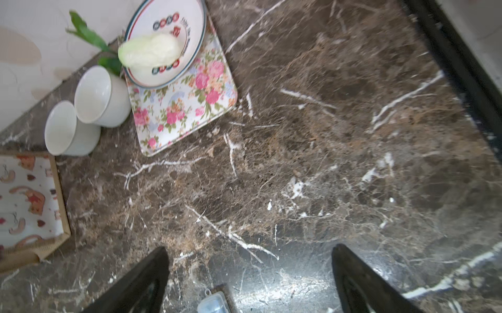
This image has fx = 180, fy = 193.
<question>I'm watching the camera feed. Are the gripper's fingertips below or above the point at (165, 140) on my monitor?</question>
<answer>Below</answer>
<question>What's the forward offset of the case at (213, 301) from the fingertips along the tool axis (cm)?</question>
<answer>7.7 cm</answer>
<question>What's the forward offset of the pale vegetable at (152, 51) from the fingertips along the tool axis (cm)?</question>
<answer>28.6 cm</answer>
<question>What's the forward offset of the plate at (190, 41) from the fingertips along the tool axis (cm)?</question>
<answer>32.0 cm</answer>
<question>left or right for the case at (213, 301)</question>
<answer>Left</answer>
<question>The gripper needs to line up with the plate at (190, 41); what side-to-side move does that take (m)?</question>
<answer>Left by 0.115 m</answer>
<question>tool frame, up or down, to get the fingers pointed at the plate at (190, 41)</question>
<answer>Up</answer>
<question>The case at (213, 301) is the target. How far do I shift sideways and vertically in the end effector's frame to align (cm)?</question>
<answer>Left by 5.4 cm; down by 20.5 cm</answer>
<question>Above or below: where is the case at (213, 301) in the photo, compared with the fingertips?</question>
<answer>Below</answer>
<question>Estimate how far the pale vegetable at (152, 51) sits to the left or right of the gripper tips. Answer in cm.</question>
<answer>Left by 17.3 cm</answer>
